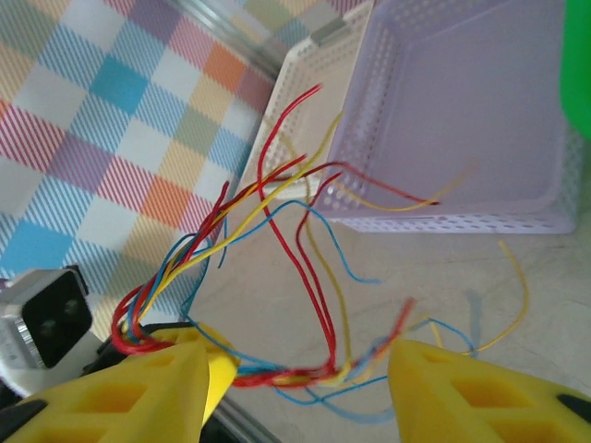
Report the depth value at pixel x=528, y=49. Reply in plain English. Pixel x=528, y=49 appears at a camera distance of 39.7cm.
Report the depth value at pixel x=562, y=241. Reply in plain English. Pixel x=562, y=241 appears at a camera distance of 30.3cm.
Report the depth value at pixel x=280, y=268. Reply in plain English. Pixel x=280, y=268 appears at a camera distance of 58.3cm.
